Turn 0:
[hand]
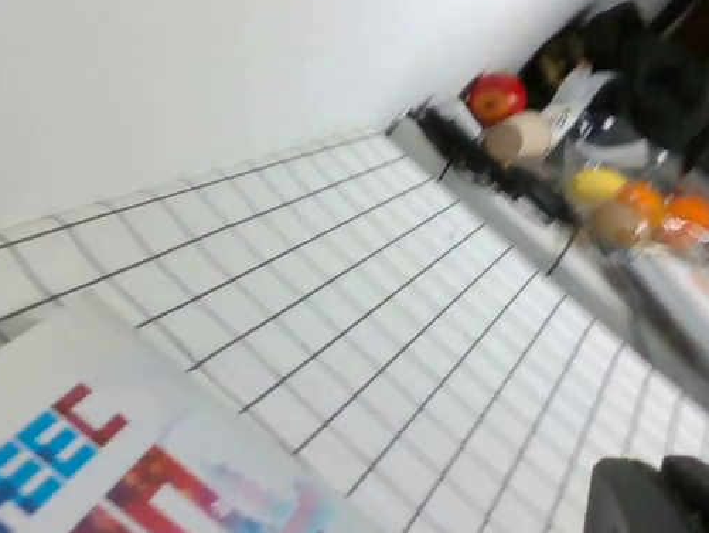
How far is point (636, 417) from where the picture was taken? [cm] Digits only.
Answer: 83.1
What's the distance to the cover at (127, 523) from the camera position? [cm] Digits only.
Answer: 42.8
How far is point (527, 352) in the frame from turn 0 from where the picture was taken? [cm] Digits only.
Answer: 81.2
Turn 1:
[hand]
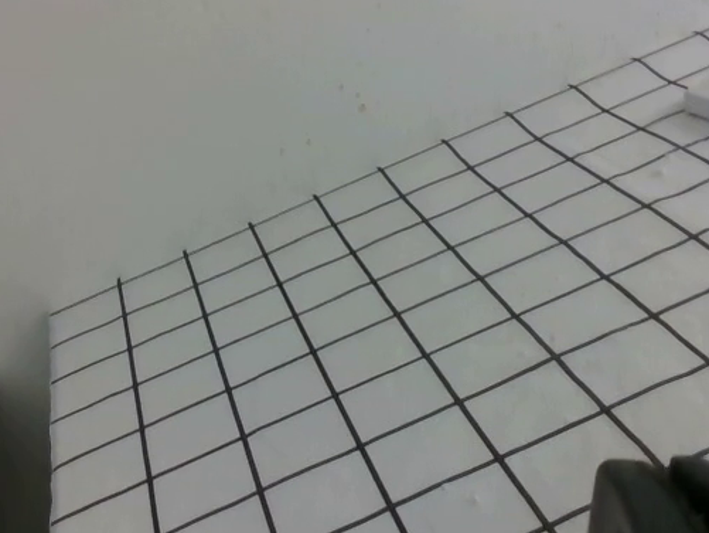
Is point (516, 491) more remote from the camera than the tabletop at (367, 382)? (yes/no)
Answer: no
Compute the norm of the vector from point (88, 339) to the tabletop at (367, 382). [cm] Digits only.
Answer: 21.6
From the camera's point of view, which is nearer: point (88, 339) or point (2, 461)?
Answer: point (88, 339)
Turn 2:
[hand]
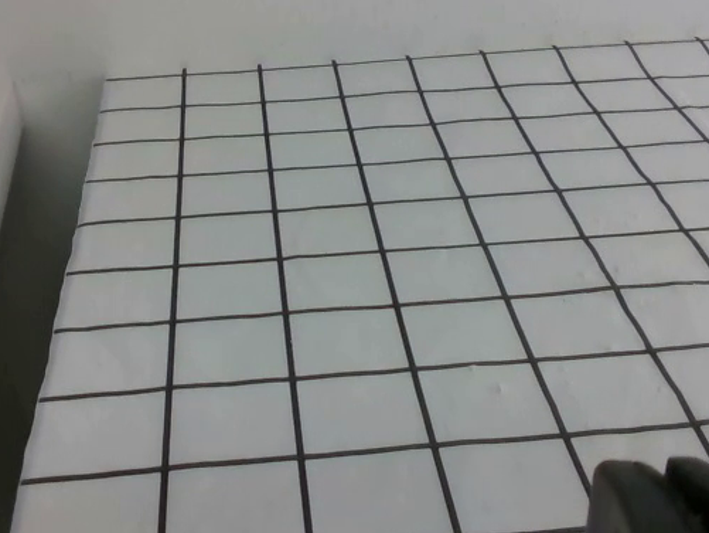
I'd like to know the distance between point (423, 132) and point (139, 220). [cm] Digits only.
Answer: 18.0
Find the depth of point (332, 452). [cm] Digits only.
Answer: 31.7
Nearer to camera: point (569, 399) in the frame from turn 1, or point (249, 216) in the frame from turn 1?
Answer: point (569, 399) in the frame from turn 1
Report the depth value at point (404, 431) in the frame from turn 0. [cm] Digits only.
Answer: 61.5
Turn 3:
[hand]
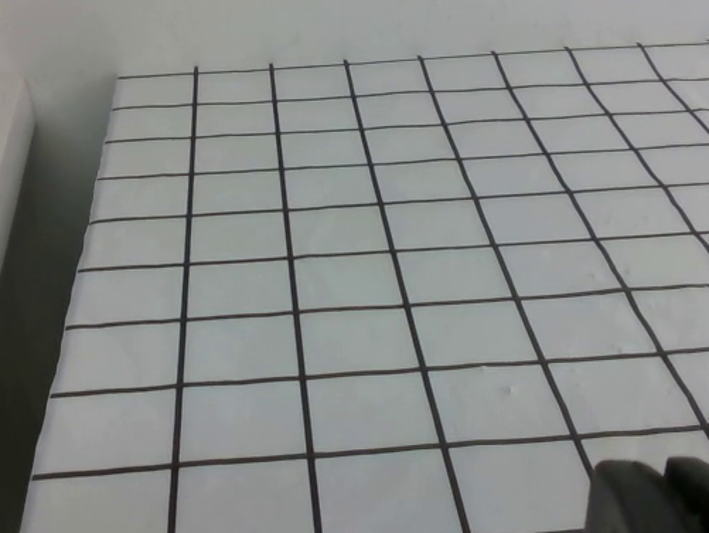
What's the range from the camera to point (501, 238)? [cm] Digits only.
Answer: 43.0
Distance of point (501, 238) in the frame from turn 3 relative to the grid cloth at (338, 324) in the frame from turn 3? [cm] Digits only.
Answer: 10.4
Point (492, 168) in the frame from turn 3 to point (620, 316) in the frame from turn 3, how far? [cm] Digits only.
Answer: 13.5
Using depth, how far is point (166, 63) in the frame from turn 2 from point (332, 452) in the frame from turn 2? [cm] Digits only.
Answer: 36.1
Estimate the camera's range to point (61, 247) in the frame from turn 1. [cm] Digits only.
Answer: 58.6
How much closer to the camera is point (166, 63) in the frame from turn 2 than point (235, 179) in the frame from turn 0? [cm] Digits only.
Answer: 17.3
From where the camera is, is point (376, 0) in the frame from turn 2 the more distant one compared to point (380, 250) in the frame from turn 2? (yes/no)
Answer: yes
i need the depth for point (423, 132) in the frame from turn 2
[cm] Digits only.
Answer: 51.9
